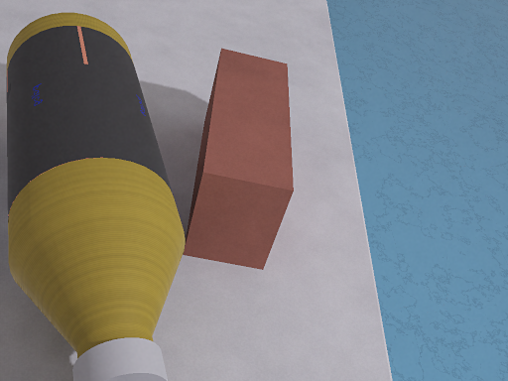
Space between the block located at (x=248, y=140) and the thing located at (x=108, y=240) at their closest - 0.011 m
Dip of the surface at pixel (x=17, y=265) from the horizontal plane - 85 degrees
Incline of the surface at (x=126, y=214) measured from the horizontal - 30 degrees
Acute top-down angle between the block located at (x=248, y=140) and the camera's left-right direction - 89 degrees
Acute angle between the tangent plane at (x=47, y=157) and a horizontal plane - 35 degrees
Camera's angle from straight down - 51 degrees
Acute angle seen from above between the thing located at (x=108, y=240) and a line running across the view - 72 degrees
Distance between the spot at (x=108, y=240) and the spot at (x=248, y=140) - 0.100 m
